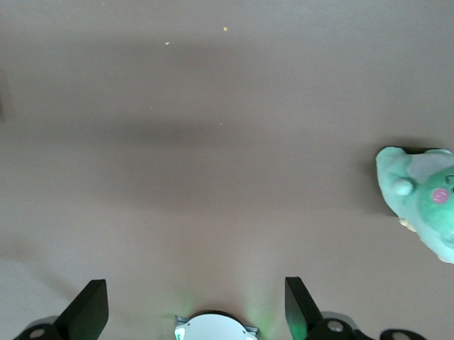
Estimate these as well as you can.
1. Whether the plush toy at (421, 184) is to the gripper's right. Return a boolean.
true
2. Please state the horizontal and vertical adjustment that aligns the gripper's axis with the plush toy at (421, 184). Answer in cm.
right 26.0, up 2.4
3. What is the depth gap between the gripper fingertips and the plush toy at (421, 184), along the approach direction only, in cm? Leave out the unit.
19.8
